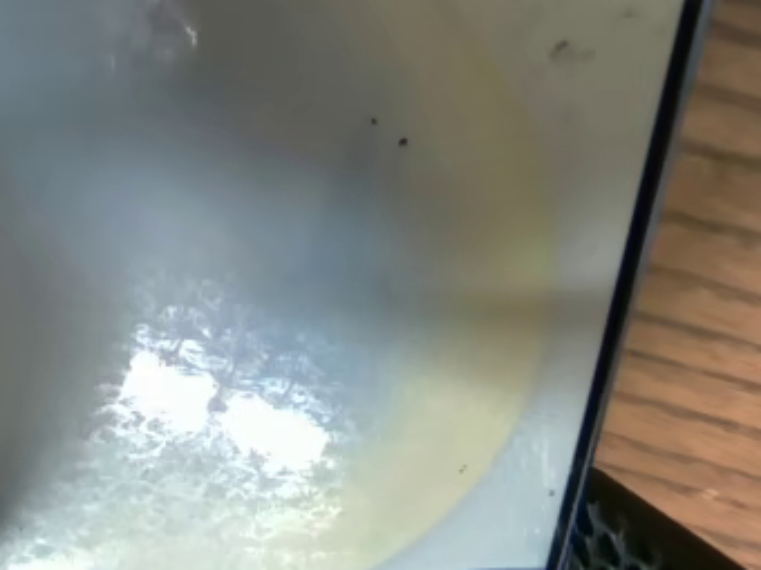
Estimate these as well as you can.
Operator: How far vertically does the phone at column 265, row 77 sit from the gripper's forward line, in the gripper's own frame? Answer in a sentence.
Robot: In the wrist camera image, the vertical offset of the phone at column 265, row 77 from the gripper's pointing line is 5.6 cm up.
